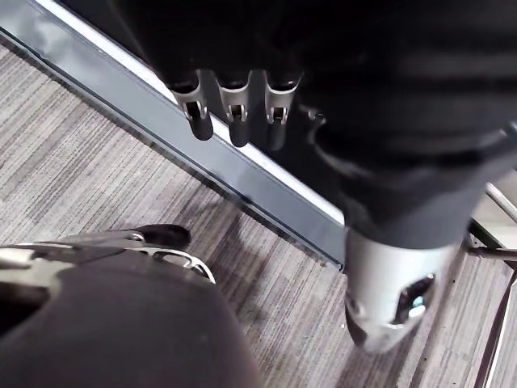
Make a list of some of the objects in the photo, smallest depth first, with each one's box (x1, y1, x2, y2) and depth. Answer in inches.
metal frame: [0, 0, 344, 268], 16.8 in
metal frame: [469, 183, 517, 388], 28.3 in

